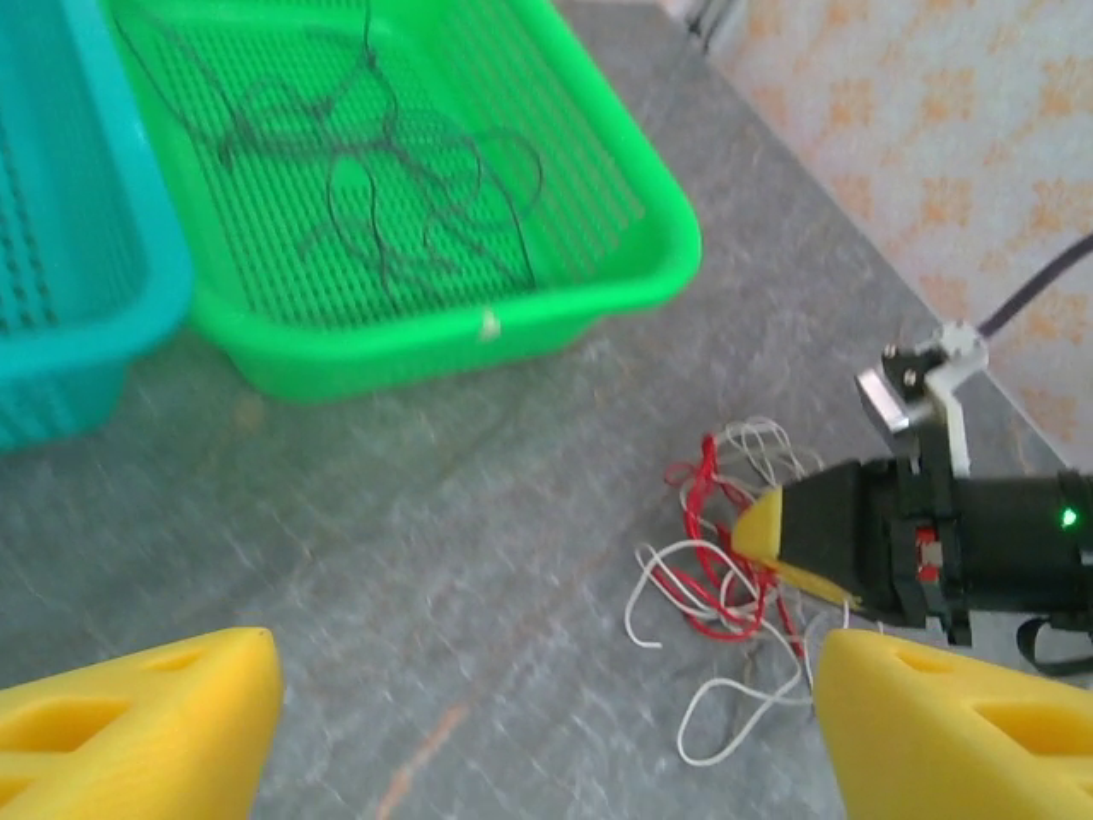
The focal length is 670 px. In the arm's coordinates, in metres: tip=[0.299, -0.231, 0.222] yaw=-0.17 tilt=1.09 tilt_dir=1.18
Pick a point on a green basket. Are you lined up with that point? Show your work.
Green basket: pixel (419, 192)
Going straight down, the gripper lands at: (342, 787)
Gap right in the picture ≈ -0.008 m (measured parallel to the ground, though from here the point appears right of the landing spot)
Gap up in the picture ≈ 0.329 m
Picture right, in the arm's axes = (cos(yaw), sin(yaw)) = (cos(-0.17), sin(-0.17)) = (0.986, -0.169)
Picture up, in the arm's axes = (-sin(yaw), cos(yaw)) = (0.169, 0.986)
Move = gap right × picture right + gap up × picture up = -0.008 × (0.986, -0.169) + 0.329 × (0.169, 0.986) = (0.048, 0.326) m
Target = tip + move = (0.299, -0.231) + (0.048, 0.326) = (0.347, 0.095) m
Distance to move = √(0.048² + 0.326²) = 0.330 m
Lined up (within 0.02 m)? 0.330 ≥ 0.02, so no
